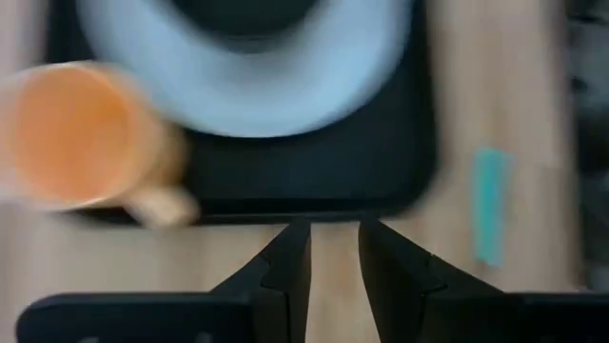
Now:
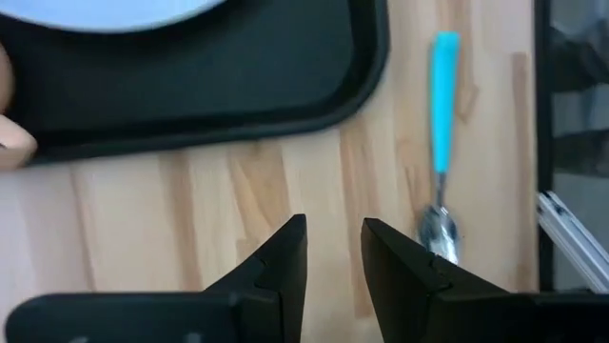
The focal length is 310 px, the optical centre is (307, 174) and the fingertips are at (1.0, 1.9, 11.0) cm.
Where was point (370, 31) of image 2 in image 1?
[431, 146]
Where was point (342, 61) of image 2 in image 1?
[406, 165]
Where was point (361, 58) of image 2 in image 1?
[421, 165]
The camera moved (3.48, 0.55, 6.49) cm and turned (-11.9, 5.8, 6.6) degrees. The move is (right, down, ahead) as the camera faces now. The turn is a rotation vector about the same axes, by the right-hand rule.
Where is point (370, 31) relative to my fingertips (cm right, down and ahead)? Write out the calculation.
In image 1: (431, 146)
Lens distortion: small
With the camera's turn undone = (431, 146) rotated by (11.9, -5.8, -6.6) degrees = (393, 68)
Disparity in y = 68 - 31 = 37 px
Pixels from centre = 68 - 174 = -106 px
Depth = (focal length × move down - pixels from centre × move ahead) / disparity = (310 × 0.55 - (-106) × 6.49) / 37 = (170.5 - (-687.94)) / 37 = 858.44 / 37 = 23.2 cm
Right of the camera = (x - centre x) × depth / focal length = (370 - 307) × 23.2 / 310 = 4.7 cm
Down from the camera = (y - centre y) × depth / focal length = (31 - 174) × 23.2 / 310 = -10.7 cm
Offset = (right, down, depth) - fingertips = (4.7, -10.7, 23.2) - (1.0, 1.9, 11.0) = (3.7, -12.6, 12.2) cm
Would the fingertips close on that exact spot? no
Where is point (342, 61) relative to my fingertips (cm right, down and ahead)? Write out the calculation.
In image 1: (406, 165)
Lens distortion: small
With the camera's turn undone = (406, 165) rotated by (11.9, -5.8, -6.6) degrees = (369, 91)
Disparity in y = 91 - 61 = 30 px
Pixels from centre = 91 - 174 = -83 px
Depth = (focal length × move down - pixels from centre × move ahead) / disparity = (310 × 0.55 - (-83) × 6.49) / 30 = (170.5 - (-538.67)) / 30 = 709.17 / 30 = 23.6 cm
Right of the camera = (x - centre x) × depth / focal length = (342 - 307) × 23.6 / 310 = 2.7 cm
Down from the camera = (y - centre y) × depth / focal length = (61 - 174) × 23.6 / 310 = -8.6 cm
Offset = (right, down, depth) - fingertips = (2.7, -8.6, 23.6) - (1.0, 1.9, 11.0) = (1.7, -10.5, 12.6) cm
Would the fingertips close on that exact spot? no
